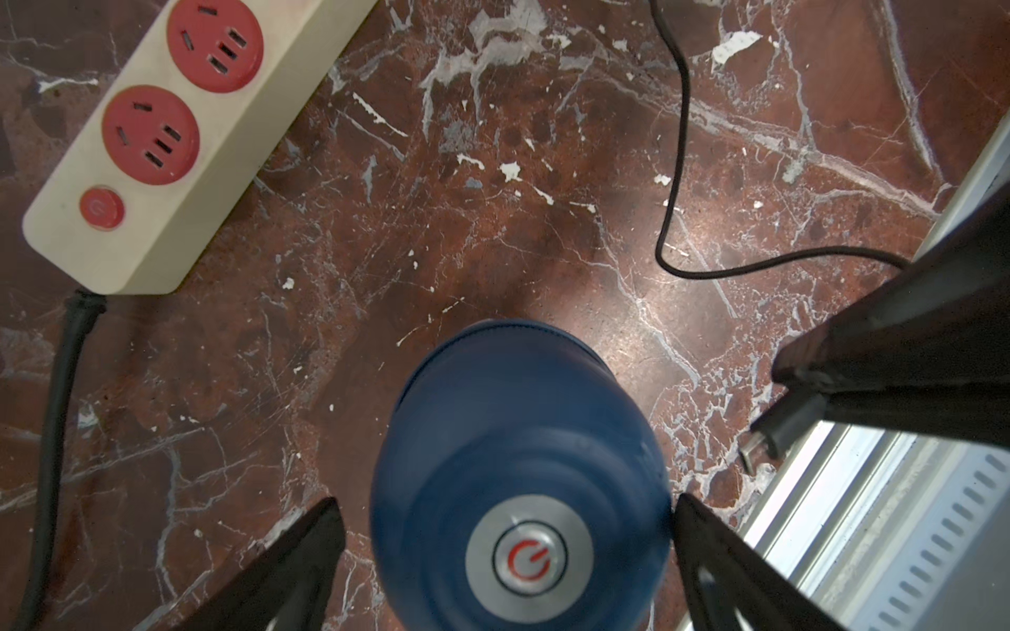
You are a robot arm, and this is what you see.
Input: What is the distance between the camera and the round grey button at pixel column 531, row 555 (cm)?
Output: Approximately 8.1 centimetres.
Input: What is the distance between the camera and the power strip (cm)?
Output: Approximately 14.9 centimetres.
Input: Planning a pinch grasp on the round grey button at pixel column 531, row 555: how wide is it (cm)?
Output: Approximately 1.7 centimetres.
